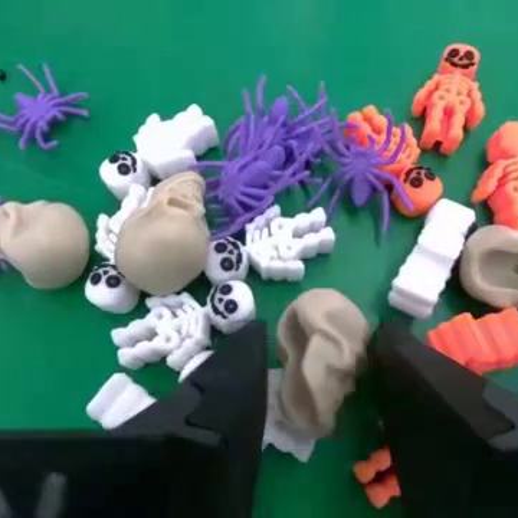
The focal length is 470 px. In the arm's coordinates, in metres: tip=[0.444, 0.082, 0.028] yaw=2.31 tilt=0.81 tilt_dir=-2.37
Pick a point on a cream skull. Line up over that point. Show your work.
Cream skull: at (321, 346)
Spot straight below the gripper: (320, 338)
Gap right in the picture ≈ 0.000 m
Gap up in the picture ≈ -0.003 m
Picture right, in the arm's axes = (cos(yaw), sin(yaw)) = (cos(2.31), sin(2.31)) = (-0.674, 0.739)
Picture up, in the arm's axes = (-sin(yaw), cos(yaw)) = (-0.739, -0.674)
Move = gap right · picture right + gap up · picture up = 0.000 · (-0.674, 0.739) + (-0.003) · (-0.739, -0.674) = (0.002, 0.002) m
Target = tip + move = (0.444, 0.082) + (0.002, 0.002) = (0.446, 0.084) m
Length of the move = √(0.002² + 0.002²) = 0.003 m
Lined up already (within 0.02 m)? 0.003 < 0.02, so yes
